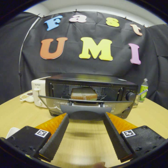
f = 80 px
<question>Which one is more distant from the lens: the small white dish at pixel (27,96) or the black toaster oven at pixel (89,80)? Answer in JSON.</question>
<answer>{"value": "small white dish"}</answer>
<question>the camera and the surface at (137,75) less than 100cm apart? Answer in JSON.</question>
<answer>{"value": true}</answer>
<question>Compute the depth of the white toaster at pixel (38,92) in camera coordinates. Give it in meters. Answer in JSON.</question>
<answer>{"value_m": 0.332}</answer>
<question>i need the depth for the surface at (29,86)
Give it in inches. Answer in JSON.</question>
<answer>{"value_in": 28.4}</answer>
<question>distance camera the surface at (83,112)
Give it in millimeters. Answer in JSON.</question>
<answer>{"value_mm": 141}</answer>
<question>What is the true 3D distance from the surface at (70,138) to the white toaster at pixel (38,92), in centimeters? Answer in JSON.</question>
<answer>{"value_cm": 28.2}</answer>
